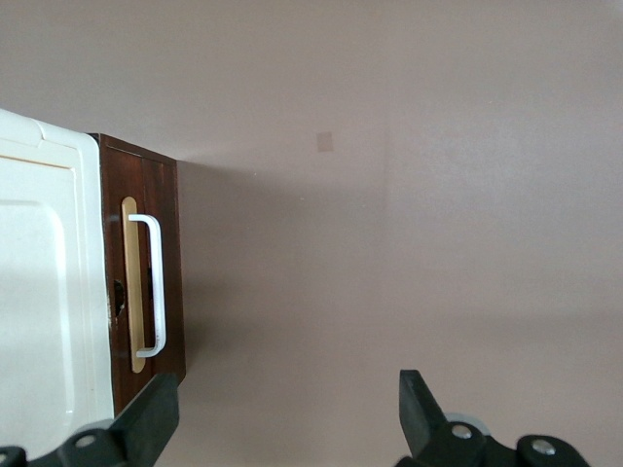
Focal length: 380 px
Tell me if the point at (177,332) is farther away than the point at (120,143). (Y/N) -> Y.
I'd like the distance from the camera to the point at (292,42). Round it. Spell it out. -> Fifty-six centimetres.
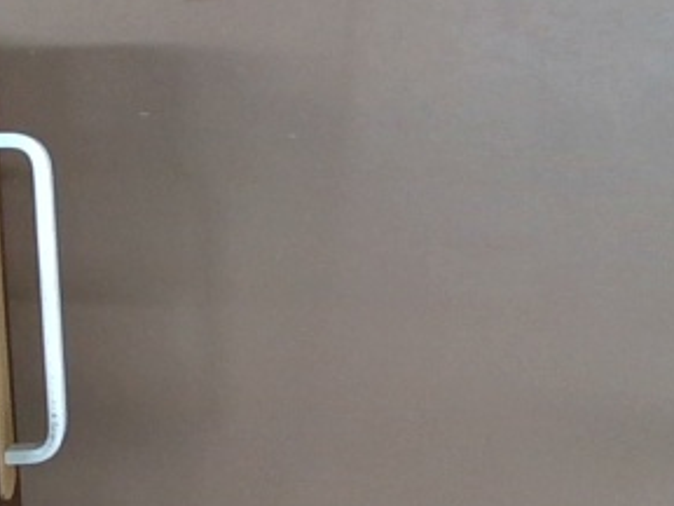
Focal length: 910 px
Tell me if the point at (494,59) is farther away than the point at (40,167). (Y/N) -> Y.
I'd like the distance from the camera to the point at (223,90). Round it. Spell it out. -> Fifty-seven centimetres.
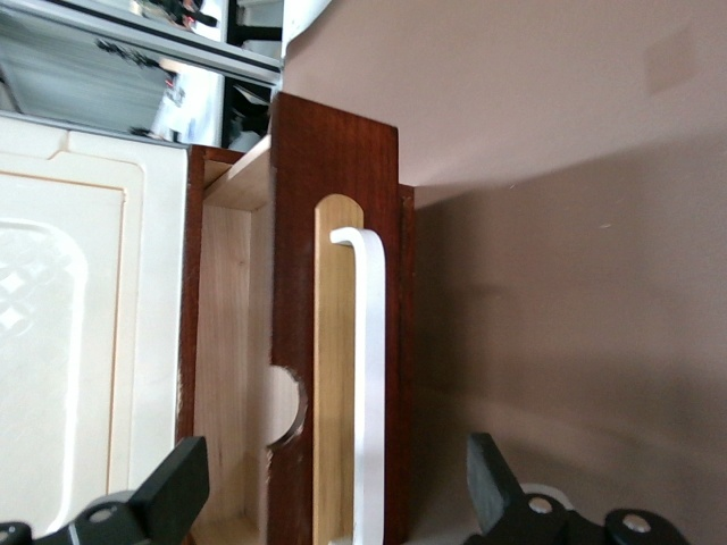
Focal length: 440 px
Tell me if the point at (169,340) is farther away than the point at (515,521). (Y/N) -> Y.
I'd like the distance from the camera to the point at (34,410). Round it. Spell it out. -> Twenty-eight centimetres.
